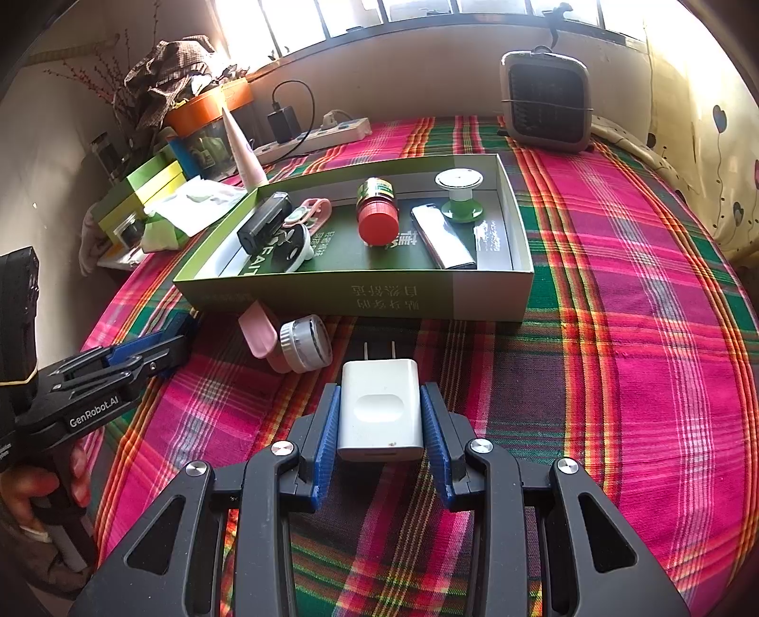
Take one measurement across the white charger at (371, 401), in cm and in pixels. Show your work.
True size ≈ 3.0 cm
Edges: (340, 403), (419, 400)
Apparent size = √((419 − 340)² + (403 − 400)²) = 79 px
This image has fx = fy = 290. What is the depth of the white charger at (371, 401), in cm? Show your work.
Depth = focal length × true size / apparent size = 290 × 3.0 / 79 = 11.0 cm
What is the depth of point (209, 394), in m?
0.157
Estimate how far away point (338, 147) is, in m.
0.402
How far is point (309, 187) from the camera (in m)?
0.260
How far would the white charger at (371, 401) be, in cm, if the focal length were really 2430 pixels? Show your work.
Depth = focal length × true size / apparent size = 2430 × 3.0 / 79 = 92.3 cm
